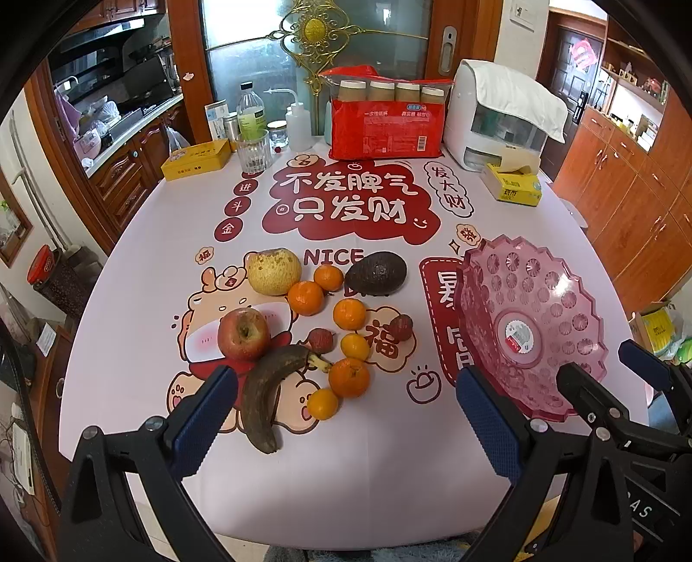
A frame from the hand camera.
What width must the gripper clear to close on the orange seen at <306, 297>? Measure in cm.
4.5 centimeters
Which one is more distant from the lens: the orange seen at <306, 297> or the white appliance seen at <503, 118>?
the white appliance
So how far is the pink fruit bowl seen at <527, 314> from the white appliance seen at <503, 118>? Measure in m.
0.457 meters
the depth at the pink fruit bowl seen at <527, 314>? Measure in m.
0.343 meters
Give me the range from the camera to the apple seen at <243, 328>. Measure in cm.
27.7 centimeters
